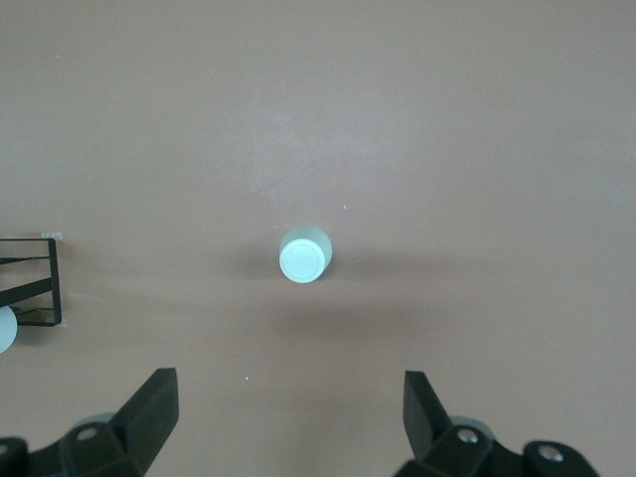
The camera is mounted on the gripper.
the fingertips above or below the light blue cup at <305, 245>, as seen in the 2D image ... below
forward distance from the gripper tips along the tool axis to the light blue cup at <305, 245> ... 31 centimetres
